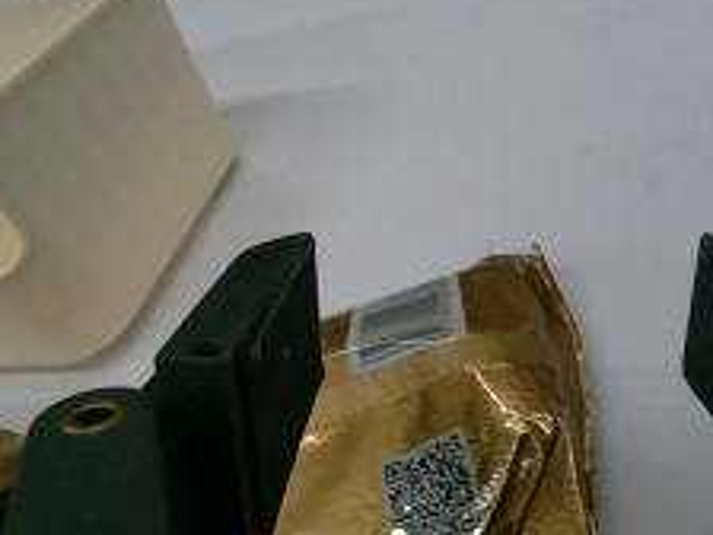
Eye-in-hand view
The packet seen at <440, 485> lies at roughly fourteen centimetres from the camera.
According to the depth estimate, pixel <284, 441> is nine centimetres from the camera.
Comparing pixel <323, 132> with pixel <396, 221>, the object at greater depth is pixel <323, 132>.
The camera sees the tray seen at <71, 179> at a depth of twenty-three centimetres.
